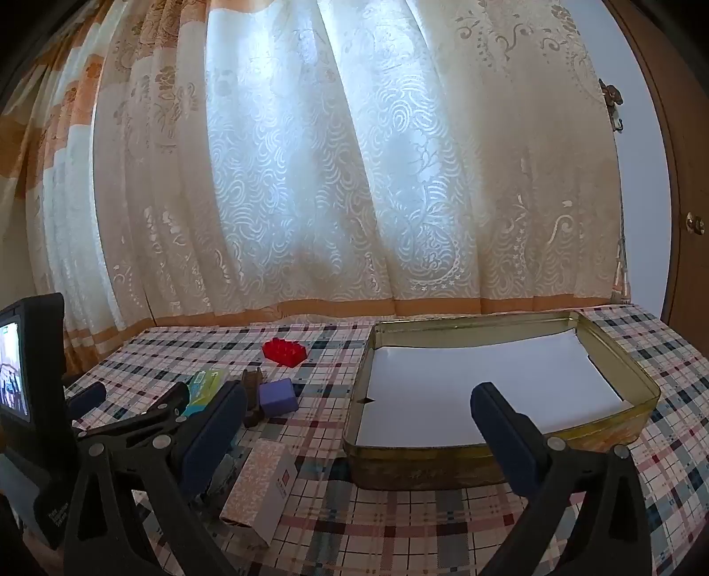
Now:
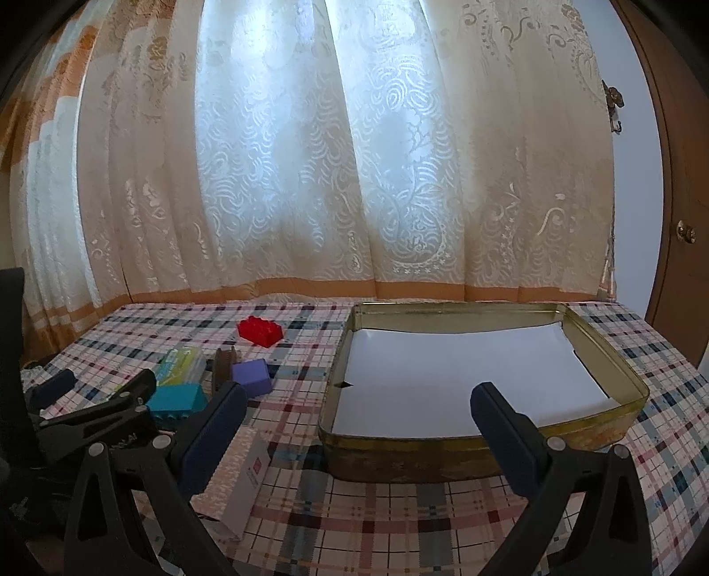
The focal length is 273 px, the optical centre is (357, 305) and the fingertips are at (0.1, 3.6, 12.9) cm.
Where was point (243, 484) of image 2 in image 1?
[273, 494]
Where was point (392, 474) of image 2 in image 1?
[412, 482]
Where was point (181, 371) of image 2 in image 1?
[210, 392]
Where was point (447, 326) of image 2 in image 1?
[464, 340]
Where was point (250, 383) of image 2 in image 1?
[276, 401]
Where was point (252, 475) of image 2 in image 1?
[281, 486]
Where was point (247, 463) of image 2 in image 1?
[276, 475]
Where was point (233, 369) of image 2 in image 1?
[260, 389]
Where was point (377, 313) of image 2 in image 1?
[396, 331]
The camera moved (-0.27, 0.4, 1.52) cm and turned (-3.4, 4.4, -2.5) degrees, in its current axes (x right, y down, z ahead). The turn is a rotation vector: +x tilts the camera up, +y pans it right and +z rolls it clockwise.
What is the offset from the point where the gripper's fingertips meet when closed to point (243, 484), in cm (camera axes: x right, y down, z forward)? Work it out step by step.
In image 1: (273, 494)
Lens distortion: too large to triangulate
Depth by eye ≈ 13.3 cm
Right of the camera ≈ -7.2 cm
Down from the camera ≈ 11.2 cm
Offset = (right, down, depth) - fingertips = (-7.2, 11.2, 13.3) - (0.1, 3.6, 12.9) = (-7.3, 7.6, 0.4) cm
Between the fingers? no
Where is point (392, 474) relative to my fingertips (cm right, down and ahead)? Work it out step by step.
In image 1: (412, 482)
Lens distortion: too large to triangulate
Depth by eye ≈ 15.7 cm
Right of the camera ≈ 2.3 cm
Down from the camera ≈ 11.4 cm
Offset = (right, down, depth) - fingertips = (2.3, 11.4, 15.7) - (0.1, 3.6, 12.9) = (2.2, 7.8, 2.8) cm
Between the fingers? no
